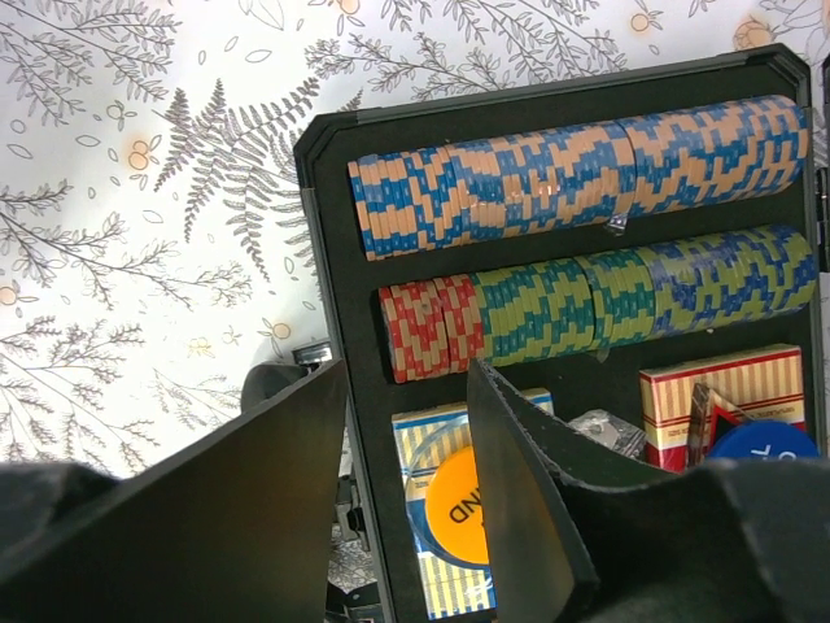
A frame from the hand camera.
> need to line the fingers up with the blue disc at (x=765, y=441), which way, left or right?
right
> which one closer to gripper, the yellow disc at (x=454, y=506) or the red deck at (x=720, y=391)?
yellow disc
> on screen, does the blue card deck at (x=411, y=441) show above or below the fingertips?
below
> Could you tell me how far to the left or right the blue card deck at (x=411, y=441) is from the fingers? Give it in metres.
right: 0.002
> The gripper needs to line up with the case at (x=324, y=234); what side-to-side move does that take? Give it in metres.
left: 0.032
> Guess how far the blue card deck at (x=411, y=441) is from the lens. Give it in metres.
0.204
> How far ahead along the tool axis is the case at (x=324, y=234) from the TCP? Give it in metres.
0.071
